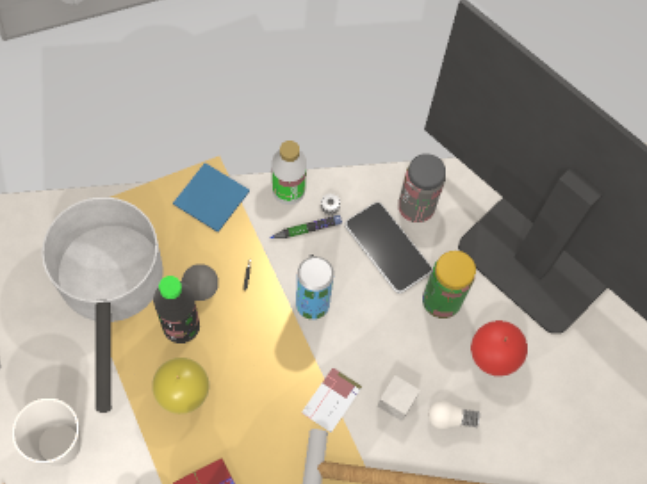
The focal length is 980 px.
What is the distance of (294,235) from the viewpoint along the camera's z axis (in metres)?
1.567

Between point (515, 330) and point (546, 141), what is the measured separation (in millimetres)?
292

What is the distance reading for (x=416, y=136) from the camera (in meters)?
2.721

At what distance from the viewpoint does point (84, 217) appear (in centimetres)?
151.9

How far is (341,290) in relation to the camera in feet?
5.057

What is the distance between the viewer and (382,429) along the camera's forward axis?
1454 mm

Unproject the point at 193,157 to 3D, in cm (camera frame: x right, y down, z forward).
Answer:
(-35.2, -22.8, 266.5)

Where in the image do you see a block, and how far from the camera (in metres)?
[398, 397], 1.431 metres

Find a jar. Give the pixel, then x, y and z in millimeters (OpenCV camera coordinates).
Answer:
(421,187), at (147, -81, 1483)

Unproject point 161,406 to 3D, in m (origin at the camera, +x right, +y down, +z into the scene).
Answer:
(-0.236, 0.240, 1.415)

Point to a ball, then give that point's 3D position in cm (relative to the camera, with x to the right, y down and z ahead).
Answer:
(202,282), at (-18.3, 6.1, 147.7)

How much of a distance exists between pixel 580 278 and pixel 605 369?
149mm

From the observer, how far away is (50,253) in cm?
148.1

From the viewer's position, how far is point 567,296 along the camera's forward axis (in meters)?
1.543

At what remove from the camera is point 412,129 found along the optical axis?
2.730 m
